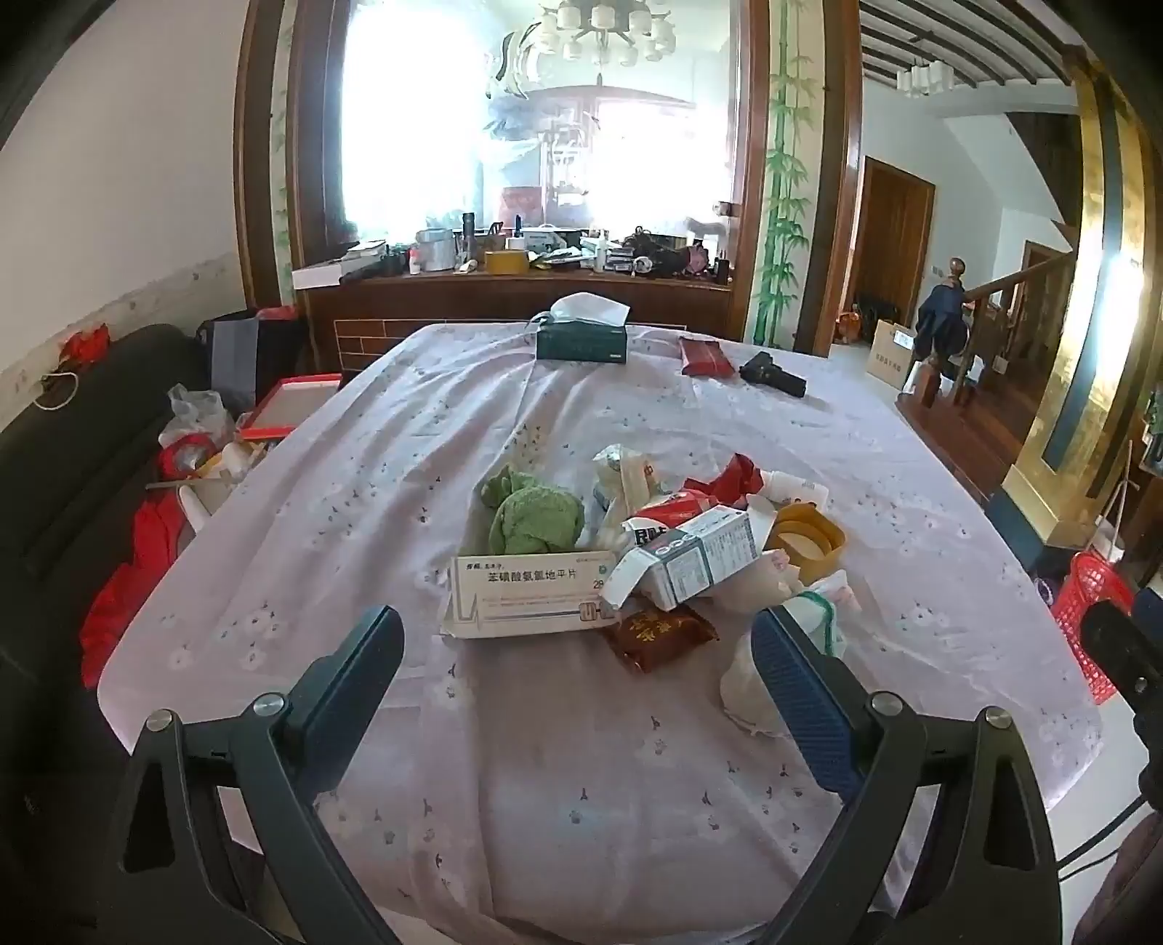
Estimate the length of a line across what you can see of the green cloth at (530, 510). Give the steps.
Physical span ≈ 6.4 cm
Edges: (496, 510), (583, 510)
Span in pixels = 583 − 496 = 87 px
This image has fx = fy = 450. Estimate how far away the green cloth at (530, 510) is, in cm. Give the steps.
Distance from the camera = focal length × physical span ÷ span in pixels = 450 × 6.4 ÷ 87 = 33.1 cm
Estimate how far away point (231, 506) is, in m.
0.367
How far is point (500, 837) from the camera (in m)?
0.168
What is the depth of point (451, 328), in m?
0.838
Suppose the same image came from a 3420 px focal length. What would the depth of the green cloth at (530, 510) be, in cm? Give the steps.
Distance from the camera = focal length × physical span ÷ span in pixels = 3420 × 6.4 ÷ 87 = 251.6 cm
